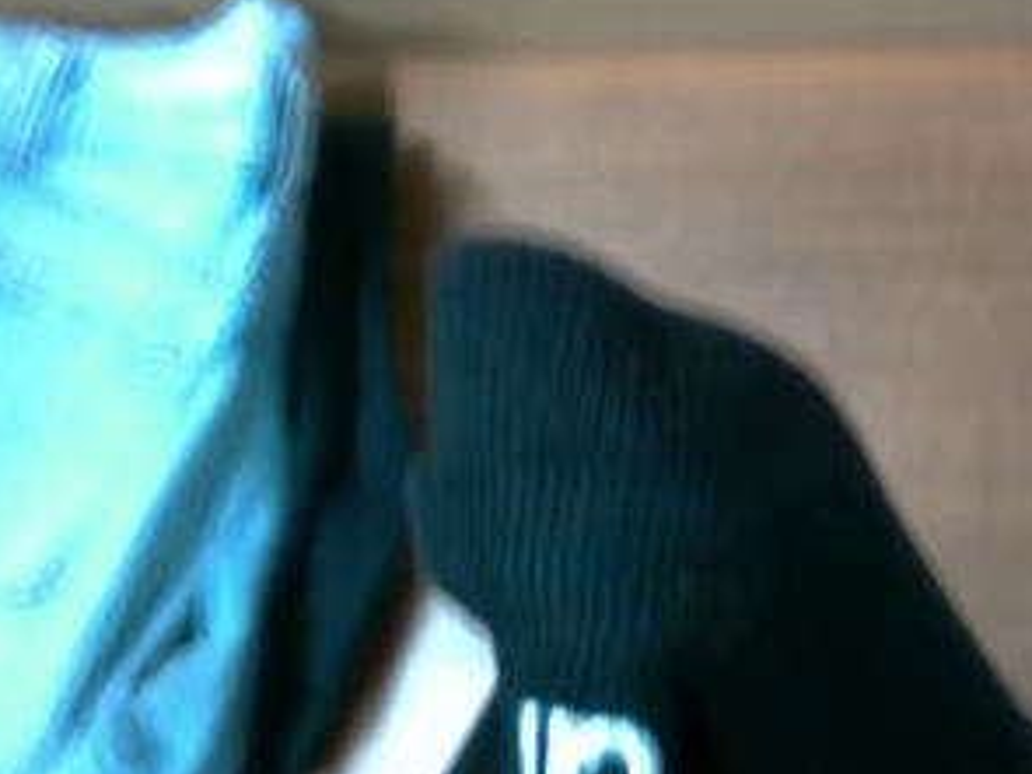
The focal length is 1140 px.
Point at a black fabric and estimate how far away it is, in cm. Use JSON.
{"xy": [344, 555], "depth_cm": 39.0}
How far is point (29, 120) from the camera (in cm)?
46.4
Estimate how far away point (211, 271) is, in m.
0.397
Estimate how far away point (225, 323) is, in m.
0.388
